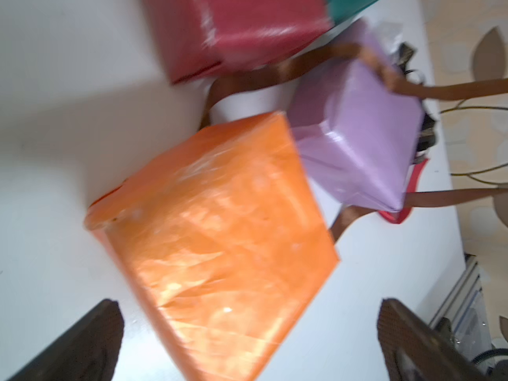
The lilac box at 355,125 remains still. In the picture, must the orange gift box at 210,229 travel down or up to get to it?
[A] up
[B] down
A
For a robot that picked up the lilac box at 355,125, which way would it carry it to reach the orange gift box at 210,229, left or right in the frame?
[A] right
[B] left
B
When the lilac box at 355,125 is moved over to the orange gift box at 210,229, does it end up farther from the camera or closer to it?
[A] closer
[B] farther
A
